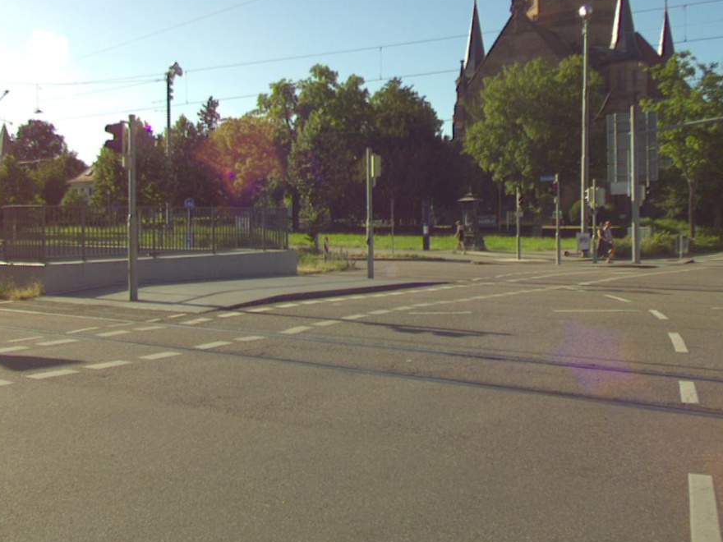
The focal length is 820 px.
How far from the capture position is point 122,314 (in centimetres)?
1307

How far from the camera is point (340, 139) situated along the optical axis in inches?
1684

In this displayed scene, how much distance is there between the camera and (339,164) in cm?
4234

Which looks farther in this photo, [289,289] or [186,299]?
[289,289]

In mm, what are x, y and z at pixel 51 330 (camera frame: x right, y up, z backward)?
(-4295, -802, -11174)

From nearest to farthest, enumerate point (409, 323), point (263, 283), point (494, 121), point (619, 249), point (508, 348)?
point (508, 348) < point (409, 323) < point (263, 283) < point (619, 249) < point (494, 121)

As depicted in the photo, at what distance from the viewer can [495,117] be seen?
70757 millimetres

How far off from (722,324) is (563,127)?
57.9 m

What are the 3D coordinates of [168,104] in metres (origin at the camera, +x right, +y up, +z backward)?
(-13.66, 11.35, -56.35)

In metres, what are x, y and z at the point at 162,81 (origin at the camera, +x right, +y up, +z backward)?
(-14.05, 12.93, -56.21)

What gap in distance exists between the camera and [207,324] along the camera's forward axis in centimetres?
1184

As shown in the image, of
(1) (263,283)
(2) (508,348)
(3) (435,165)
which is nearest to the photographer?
(2) (508,348)

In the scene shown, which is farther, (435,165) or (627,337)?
(435,165)

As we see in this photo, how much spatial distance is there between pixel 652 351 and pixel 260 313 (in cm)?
602

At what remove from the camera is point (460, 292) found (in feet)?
54.7

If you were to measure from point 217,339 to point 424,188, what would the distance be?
225ft

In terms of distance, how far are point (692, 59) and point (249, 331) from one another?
4961 centimetres

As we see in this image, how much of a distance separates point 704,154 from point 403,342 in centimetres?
5008

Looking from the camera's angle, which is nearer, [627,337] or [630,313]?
[627,337]

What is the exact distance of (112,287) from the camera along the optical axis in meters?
16.8

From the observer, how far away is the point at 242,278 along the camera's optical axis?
19.4m

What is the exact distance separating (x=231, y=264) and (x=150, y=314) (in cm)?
754

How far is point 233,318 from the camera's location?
40.1 ft
